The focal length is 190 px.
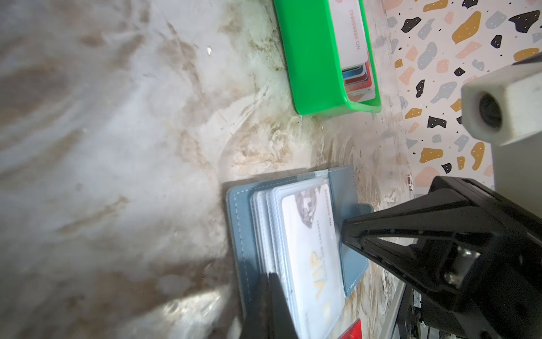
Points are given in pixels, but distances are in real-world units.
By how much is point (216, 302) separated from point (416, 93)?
0.699m

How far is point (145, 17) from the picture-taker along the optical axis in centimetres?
7.7

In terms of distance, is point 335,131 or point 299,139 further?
point 335,131

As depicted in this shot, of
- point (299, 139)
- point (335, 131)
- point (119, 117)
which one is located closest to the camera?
point (119, 117)

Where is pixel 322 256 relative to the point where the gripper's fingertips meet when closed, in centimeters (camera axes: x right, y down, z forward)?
(3.3, -0.5, 2.0)

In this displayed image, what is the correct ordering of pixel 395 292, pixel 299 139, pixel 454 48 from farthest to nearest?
pixel 454 48, pixel 395 292, pixel 299 139

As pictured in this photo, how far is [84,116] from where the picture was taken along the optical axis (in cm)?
6.0

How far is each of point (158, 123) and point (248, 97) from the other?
54 mm

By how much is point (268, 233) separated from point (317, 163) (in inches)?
3.38

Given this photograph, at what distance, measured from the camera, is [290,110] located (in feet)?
0.460

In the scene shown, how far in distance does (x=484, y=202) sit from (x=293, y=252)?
0.417ft

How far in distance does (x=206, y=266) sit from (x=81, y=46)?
0.086m

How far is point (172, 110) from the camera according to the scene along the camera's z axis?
0.080 m

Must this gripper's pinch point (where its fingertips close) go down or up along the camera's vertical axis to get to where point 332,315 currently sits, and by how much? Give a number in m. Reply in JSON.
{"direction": "down", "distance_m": 0.031}

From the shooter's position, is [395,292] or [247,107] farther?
[395,292]

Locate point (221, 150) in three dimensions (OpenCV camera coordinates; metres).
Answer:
(-0.023, -0.012, 0.095)

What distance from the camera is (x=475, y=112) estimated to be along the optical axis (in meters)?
0.109

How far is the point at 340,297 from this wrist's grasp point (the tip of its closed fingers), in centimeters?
6.5

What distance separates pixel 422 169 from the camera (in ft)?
1.829

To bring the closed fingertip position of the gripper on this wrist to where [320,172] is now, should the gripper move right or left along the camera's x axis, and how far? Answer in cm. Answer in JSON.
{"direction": "right", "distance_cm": 3.7}

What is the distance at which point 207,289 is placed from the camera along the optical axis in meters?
0.082

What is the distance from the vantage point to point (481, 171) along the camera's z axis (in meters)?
0.484

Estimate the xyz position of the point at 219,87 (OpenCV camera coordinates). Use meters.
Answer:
(-0.025, -0.043, 0.098)

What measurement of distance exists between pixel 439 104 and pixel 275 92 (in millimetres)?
618

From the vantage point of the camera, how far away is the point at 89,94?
6.2 cm

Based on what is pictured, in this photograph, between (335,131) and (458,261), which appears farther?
(335,131)

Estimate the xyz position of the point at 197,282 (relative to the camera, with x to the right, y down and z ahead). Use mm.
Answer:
(-29, 41, 79)
